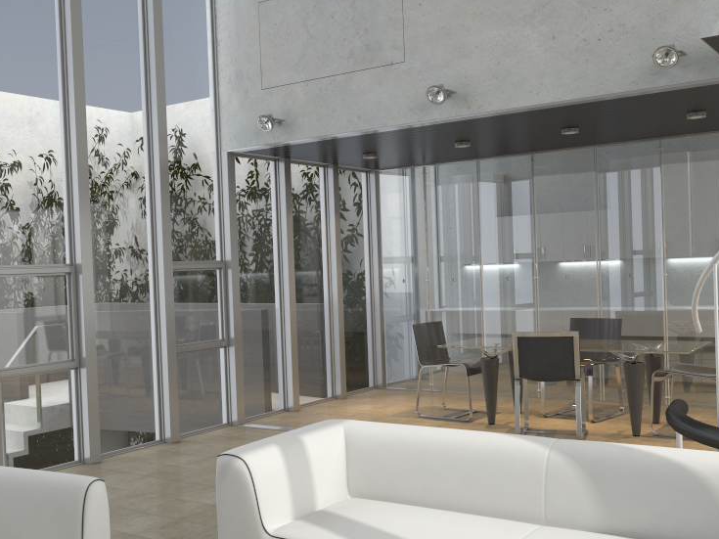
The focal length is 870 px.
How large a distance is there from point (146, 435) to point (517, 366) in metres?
3.29

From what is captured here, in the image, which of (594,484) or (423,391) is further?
(423,391)

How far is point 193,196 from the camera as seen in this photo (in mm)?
8148

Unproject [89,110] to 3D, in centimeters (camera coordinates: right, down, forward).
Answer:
(-225, -133, 713)

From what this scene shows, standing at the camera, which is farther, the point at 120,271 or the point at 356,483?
the point at 120,271

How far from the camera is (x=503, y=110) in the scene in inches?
270

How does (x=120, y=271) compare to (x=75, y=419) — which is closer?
(x=75, y=419)

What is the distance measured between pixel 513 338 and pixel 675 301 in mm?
2387

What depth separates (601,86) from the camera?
6456 millimetres

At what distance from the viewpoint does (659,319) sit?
8935 mm

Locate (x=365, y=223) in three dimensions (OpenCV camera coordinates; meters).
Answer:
(0.07, -0.56, 10.71)

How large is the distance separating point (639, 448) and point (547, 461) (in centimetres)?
38

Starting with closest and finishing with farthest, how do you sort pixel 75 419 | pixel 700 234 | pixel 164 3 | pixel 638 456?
pixel 638 456 < pixel 75 419 < pixel 164 3 < pixel 700 234

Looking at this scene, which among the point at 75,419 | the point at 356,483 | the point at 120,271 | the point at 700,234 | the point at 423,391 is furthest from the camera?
the point at 423,391

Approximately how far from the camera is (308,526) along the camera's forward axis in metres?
3.79

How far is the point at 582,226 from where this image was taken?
9.38 m

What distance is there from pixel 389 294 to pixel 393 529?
23.0ft

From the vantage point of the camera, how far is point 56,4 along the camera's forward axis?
688 cm

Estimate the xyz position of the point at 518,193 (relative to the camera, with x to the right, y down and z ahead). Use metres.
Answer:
(1.75, -0.84, 9.72)

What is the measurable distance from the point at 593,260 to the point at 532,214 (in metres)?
0.82

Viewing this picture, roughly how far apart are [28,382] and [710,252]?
21.1 feet

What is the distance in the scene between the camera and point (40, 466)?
6.60 meters

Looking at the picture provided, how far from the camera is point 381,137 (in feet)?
26.3
